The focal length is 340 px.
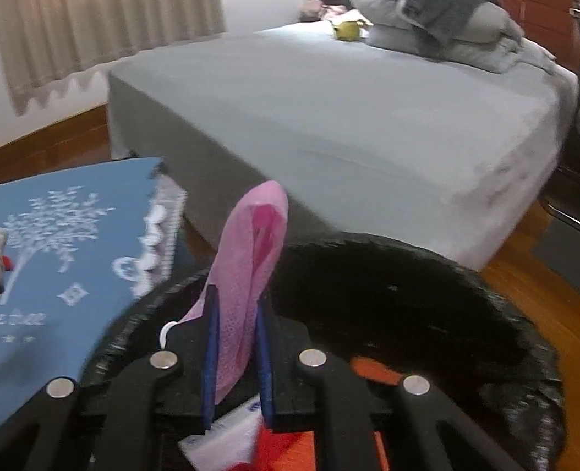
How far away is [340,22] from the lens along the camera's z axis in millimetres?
1512

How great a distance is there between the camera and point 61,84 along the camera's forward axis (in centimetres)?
165.5

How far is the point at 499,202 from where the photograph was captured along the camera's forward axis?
25.84 inches

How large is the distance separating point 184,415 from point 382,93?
2.840ft

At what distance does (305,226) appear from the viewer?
0.515 meters

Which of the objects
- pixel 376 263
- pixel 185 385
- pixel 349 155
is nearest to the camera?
pixel 185 385

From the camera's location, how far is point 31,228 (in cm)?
35.3

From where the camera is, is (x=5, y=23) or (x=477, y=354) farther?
(x=5, y=23)

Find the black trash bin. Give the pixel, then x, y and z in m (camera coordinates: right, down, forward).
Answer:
[505, 328], at (0.172, 0.075, 0.219)

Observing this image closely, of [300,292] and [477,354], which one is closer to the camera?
[477,354]

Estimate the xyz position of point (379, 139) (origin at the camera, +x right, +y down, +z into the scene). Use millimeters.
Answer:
(164, -168, 578)

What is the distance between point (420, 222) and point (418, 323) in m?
0.199

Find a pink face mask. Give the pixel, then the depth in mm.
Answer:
(252, 268), 111 mm

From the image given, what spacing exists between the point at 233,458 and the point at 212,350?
255mm

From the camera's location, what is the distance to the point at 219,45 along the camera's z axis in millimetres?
1446

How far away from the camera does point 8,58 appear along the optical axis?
1274mm

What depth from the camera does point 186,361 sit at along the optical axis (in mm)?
80

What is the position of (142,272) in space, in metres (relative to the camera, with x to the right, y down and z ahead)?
(-0.152, 0.041, 0.327)

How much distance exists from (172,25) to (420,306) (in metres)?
2.315
